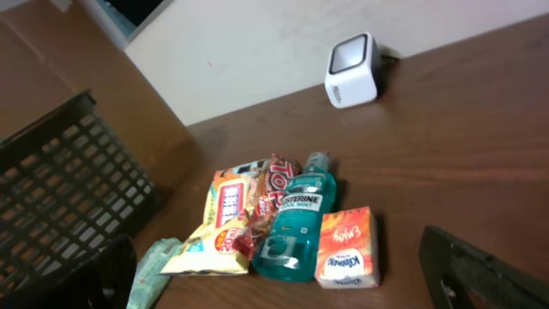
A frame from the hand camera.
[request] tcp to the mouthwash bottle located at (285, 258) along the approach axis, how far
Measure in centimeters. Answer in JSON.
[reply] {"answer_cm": 13.5}
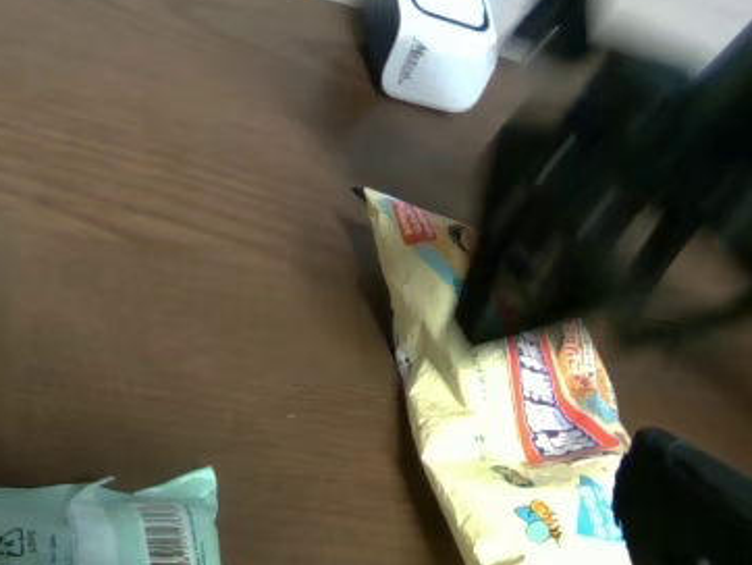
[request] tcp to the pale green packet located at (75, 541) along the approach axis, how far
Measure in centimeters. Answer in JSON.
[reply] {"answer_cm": 6.0}
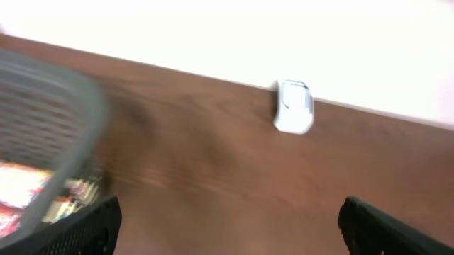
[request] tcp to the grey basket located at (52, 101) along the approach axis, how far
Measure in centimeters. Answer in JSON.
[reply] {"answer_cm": 18.4}
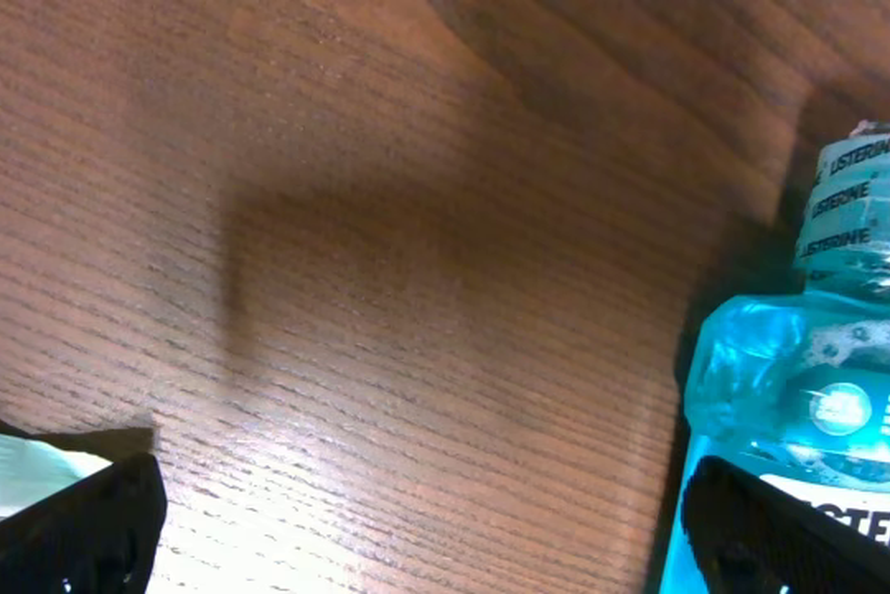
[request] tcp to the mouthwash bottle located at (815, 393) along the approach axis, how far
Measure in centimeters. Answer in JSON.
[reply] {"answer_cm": 2.5}
